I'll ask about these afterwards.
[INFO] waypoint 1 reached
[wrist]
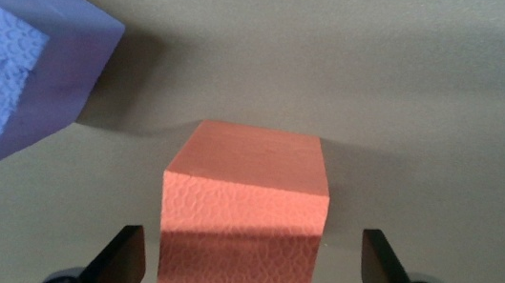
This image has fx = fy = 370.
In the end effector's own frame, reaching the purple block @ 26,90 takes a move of 7.6cm to the left, 7.1cm up and 3.2cm back.
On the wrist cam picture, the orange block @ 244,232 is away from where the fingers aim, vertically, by 2.1cm up.
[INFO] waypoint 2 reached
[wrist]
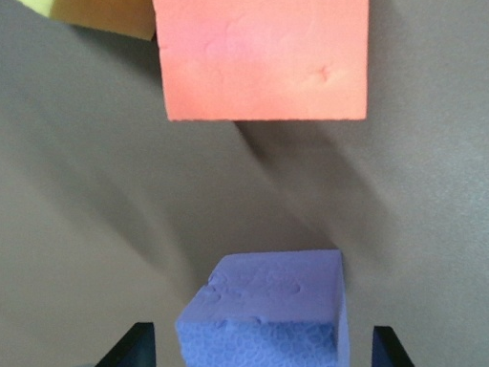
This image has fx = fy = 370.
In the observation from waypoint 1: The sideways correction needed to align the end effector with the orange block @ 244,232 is 0.1cm to the left.
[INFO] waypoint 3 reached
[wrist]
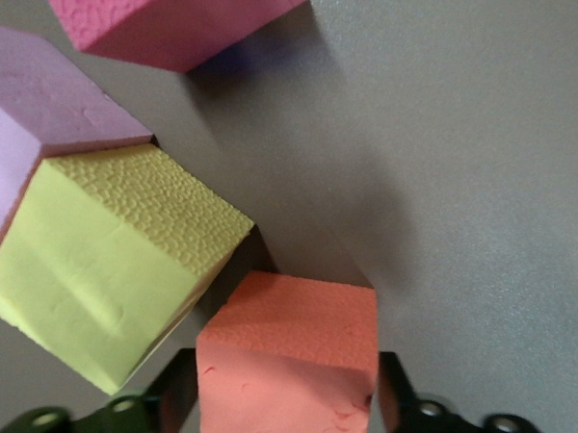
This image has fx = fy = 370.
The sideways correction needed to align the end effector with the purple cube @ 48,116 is 7.5cm to the left.
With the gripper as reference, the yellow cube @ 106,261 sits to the left.
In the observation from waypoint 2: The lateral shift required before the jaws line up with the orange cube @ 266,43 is 0.5cm to the right.
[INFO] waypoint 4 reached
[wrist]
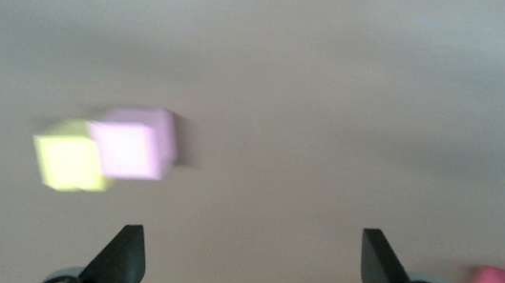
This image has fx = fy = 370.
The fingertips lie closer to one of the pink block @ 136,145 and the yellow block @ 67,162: the pink block.
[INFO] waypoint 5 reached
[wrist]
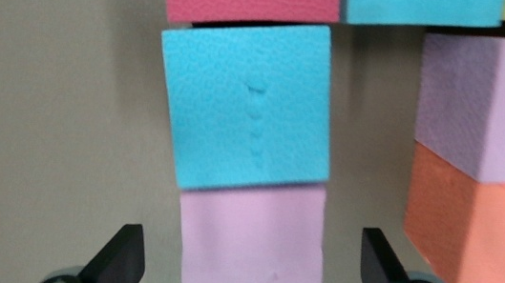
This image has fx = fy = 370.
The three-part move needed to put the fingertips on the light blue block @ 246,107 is 0.1cm to the left, 6.5cm up and 2.4cm back.
